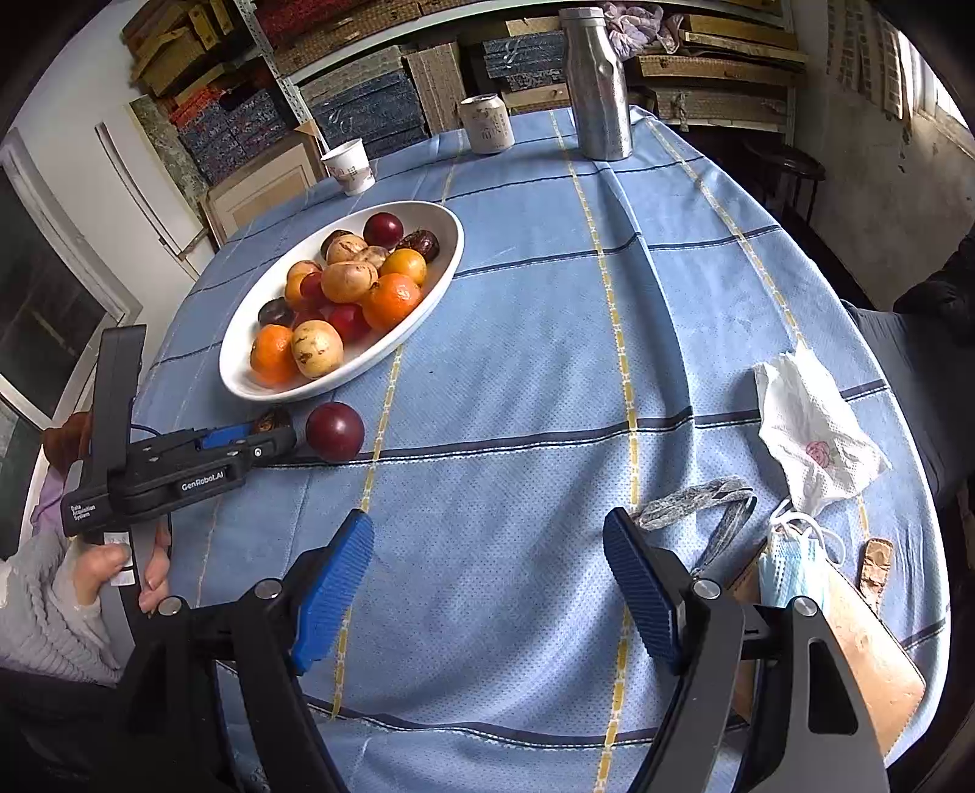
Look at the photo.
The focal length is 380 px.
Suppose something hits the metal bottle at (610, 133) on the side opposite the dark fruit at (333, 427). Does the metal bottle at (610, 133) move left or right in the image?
Left
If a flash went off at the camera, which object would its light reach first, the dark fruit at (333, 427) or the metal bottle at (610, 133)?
The dark fruit
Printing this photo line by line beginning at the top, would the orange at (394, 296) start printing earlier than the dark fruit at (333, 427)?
Yes
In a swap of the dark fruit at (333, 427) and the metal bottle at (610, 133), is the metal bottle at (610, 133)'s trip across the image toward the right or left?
Left
